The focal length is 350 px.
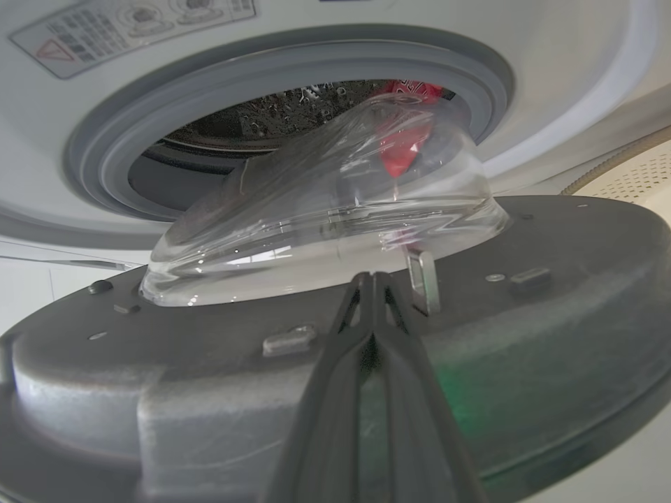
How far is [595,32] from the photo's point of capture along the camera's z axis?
156 millimetres

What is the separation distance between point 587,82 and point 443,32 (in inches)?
4.37

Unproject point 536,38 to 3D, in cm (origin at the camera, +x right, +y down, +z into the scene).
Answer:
(9.6, -10.2, 16.2)

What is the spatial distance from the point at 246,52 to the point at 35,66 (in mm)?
82

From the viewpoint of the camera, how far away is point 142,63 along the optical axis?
15.1cm

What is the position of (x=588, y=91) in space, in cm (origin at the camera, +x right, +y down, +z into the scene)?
(15.9, -10.2, 20.8)

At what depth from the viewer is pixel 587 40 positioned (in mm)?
162

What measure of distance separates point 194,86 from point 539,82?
19.1 centimetres

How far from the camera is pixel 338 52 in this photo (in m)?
0.16

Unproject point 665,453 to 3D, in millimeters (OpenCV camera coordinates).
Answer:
(449, 273, 396)

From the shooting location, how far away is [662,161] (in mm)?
281

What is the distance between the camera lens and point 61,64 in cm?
14.3

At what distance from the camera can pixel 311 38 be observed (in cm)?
15.2

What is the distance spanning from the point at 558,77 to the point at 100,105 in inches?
9.65

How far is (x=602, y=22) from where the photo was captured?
149mm

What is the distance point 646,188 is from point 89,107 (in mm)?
439

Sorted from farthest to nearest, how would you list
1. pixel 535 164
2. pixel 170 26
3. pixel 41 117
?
1. pixel 535 164
2. pixel 41 117
3. pixel 170 26

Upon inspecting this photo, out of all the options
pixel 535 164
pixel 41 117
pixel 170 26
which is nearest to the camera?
pixel 170 26

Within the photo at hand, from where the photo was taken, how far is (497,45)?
0.547ft

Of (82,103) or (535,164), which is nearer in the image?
(82,103)

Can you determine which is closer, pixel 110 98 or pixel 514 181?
pixel 110 98

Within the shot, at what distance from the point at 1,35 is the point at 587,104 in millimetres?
301
